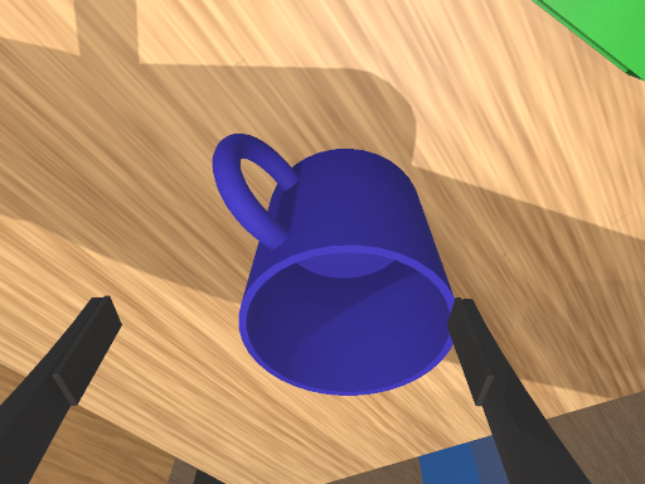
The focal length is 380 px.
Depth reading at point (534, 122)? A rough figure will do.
Somewhere near 18 cm.
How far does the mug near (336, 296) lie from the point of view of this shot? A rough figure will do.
22 cm from the camera.
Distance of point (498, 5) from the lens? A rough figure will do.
Its depth is about 15 cm.
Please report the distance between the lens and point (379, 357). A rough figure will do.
Roughly 18 cm.
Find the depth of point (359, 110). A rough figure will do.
Looks like 18 cm.
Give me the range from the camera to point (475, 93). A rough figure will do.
About 17 cm from the camera.
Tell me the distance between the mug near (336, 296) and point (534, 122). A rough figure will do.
approx 13 cm
